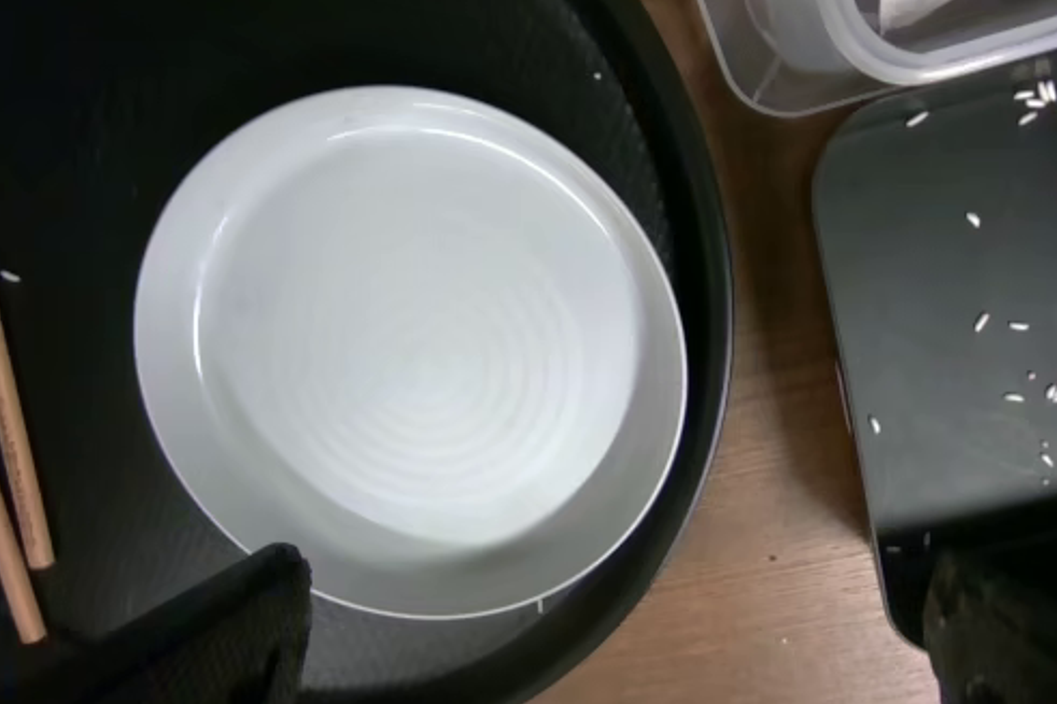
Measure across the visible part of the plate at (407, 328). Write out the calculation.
Actual span: about 18.5 cm
Opposite edges: (168, 207), (653, 495)
Apparent span = sqrt((653 - 168)^2 + (495 - 207)^2) = 564 px
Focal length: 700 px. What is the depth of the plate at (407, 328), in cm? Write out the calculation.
Distance from the camera = focal length * actual span / apparent span = 700 * 18.5 / 564 = 23.0 cm
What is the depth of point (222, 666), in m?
0.075
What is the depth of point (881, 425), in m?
0.258
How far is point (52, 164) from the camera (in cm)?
24.0
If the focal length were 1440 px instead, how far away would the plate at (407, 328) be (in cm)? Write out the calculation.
Distance from the camera = focal length * actual span / apparent span = 1440 * 18.5 / 564 = 47.2 cm
